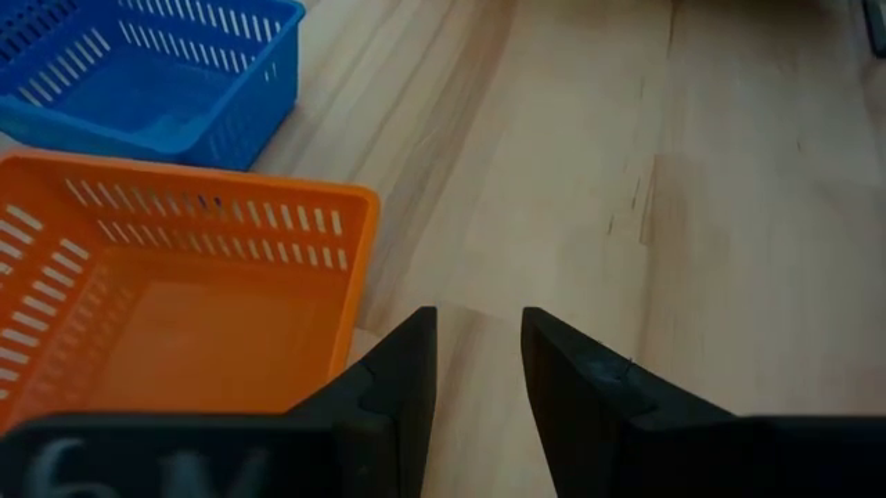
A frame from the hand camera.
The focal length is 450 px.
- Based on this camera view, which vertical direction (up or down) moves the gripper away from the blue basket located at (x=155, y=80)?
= down
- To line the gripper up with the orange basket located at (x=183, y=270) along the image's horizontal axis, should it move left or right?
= left
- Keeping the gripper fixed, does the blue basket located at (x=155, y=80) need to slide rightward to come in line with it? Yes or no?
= Yes
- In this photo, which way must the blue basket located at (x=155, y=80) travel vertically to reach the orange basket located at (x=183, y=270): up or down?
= down
